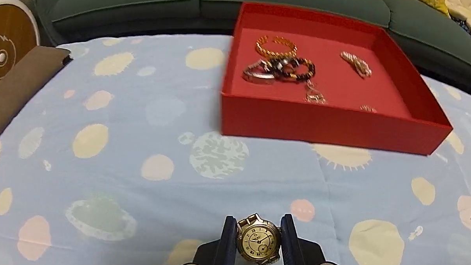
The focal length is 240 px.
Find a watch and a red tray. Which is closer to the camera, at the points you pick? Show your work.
Watch: at (259, 240), depth ≈ 11.7 cm
Red tray: at (330, 132), depth ≈ 21.4 cm
Depths: 11.7 < 21.4
Closer to the camera: watch
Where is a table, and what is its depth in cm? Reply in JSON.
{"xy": [102, 119], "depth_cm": 21.9}
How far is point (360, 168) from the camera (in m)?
0.22
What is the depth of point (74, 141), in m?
0.20
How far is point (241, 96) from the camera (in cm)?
18.0
